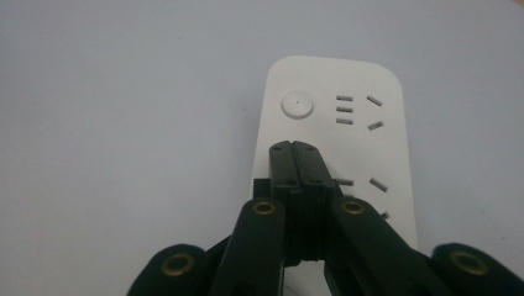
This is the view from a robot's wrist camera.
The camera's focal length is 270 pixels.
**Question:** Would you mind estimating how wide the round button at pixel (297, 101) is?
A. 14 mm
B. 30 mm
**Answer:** A. 14 mm

